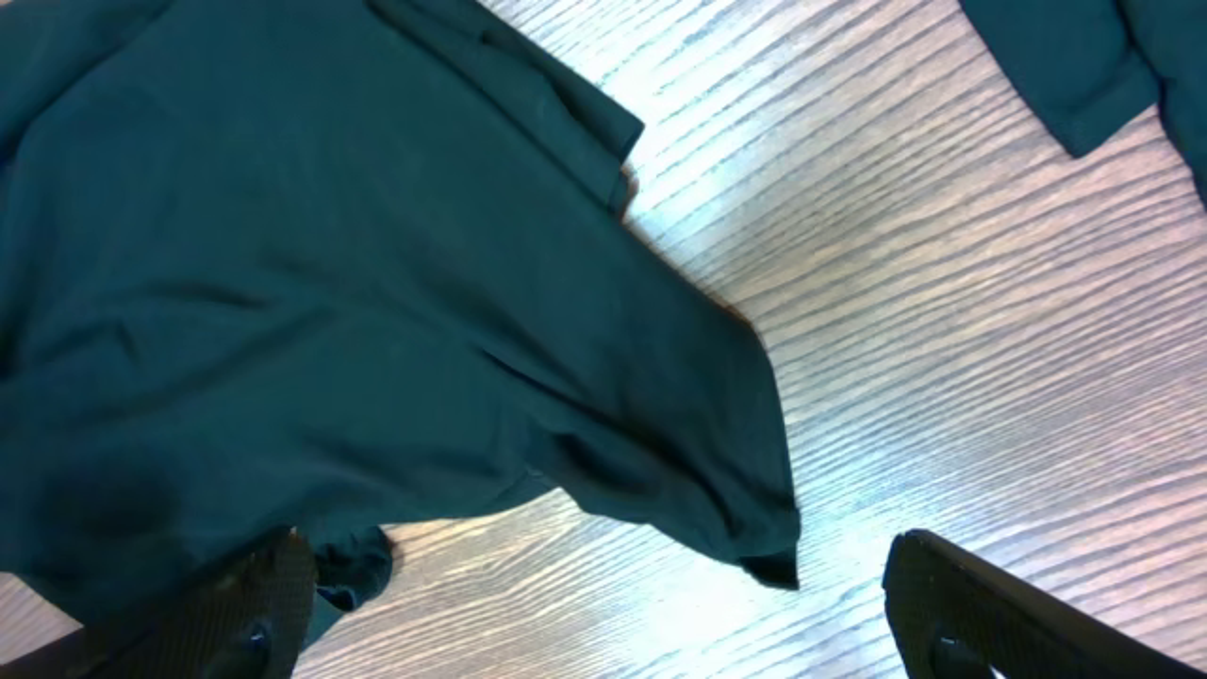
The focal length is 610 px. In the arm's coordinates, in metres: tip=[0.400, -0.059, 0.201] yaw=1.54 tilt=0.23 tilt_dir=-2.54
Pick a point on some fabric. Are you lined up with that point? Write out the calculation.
Fabric: at (349, 331)
Spot straight below the gripper: (661, 308)
Gap right in the picture ~ -0.166 m
Gap up in the picture ~ -0.018 m
Picture right, in the arm's axes = (cos(yaw), sin(yaw)) = (cos(1.54), sin(1.54)) = (0.031, 1.000)
Picture up, in the arm's axes = (-sin(yaw), cos(yaw)) = (-1.000, 0.031)
Move = gap right * picture right + gap up * picture up = -0.166 * (0.031, 1.000) + (-0.018) * (-1.000, 0.031) = (0.013, -0.167) m
New position = tip + move = (0.400, -0.059) + (0.013, -0.167) = (0.413, -0.226) m
Length of the move = sqrt(0.013**2 + (-0.167)**2) = 0.168 m
Lined up (within 0.02 m)? 0.168 >= 0.02, so no
